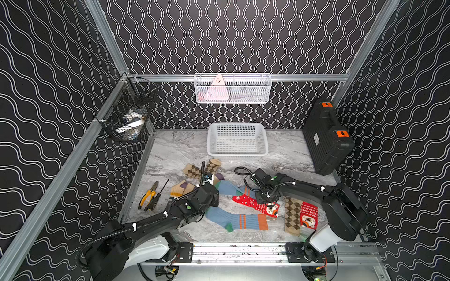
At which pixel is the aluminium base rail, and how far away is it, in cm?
(189, 255), 74.7 cm
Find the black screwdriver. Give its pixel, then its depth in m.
(153, 203), 0.878 m
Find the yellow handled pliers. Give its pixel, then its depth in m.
(146, 200), 0.910 m
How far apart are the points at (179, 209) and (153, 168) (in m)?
0.533
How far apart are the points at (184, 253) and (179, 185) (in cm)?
32.4
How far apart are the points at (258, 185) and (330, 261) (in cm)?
44.3
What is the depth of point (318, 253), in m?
0.642
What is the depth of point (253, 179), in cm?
75.1
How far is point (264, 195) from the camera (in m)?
0.753
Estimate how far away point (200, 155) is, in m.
1.095
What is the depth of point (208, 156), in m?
1.082
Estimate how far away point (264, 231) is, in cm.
81.6
